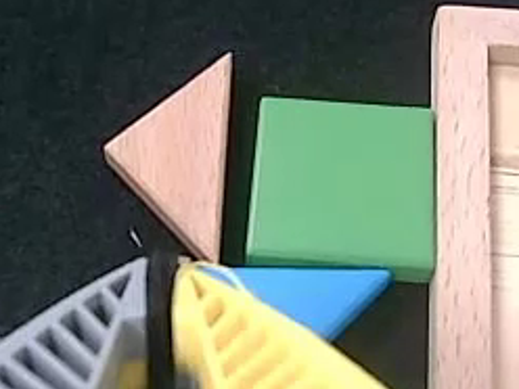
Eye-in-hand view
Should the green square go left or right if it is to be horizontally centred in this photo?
left

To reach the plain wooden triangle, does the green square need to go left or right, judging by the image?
left

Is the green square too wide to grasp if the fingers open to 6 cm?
No

